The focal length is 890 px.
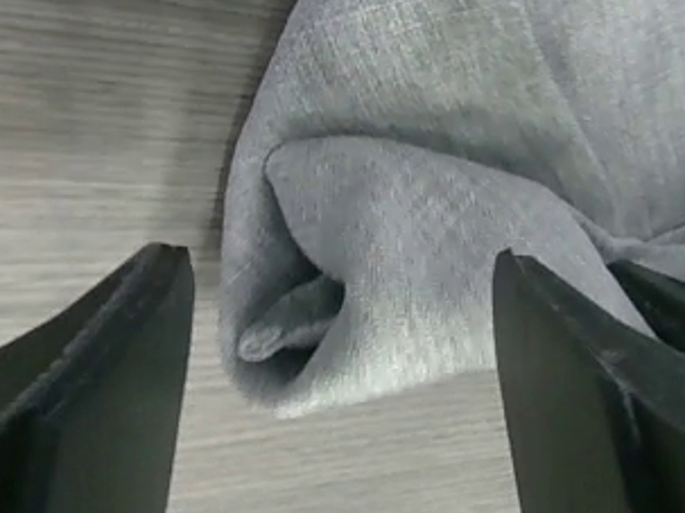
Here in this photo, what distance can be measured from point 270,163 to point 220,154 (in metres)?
0.012

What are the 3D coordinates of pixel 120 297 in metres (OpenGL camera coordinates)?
(-0.029, -0.005, -0.118)

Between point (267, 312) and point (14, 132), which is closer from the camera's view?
point (14, 132)

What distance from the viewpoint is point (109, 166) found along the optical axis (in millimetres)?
173

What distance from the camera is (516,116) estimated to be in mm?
193

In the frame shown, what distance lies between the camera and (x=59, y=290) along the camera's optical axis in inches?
7.20

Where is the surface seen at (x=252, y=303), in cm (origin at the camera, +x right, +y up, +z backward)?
(-1.9, -0.9, -18.6)

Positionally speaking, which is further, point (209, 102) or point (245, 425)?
point (245, 425)

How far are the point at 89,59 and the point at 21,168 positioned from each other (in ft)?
0.080

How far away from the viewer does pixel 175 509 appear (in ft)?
0.748

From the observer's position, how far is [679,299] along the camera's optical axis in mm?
209

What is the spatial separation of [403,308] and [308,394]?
0.087 feet

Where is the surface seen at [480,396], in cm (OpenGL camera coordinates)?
(3.9, -3.9, -25.4)

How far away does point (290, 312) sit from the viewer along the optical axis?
18.5 cm

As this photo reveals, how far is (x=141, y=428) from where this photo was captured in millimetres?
116

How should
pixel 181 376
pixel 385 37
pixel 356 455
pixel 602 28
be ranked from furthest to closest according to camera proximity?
1. pixel 356 455
2. pixel 602 28
3. pixel 385 37
4. pixel 181 376

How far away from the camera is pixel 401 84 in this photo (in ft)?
0.583

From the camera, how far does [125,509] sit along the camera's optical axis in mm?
110

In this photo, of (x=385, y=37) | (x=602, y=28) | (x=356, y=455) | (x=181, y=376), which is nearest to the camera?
(x=181, y=376)

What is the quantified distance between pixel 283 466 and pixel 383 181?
9.5cm

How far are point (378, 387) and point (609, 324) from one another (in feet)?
0.252

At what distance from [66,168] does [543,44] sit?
0.353 feet
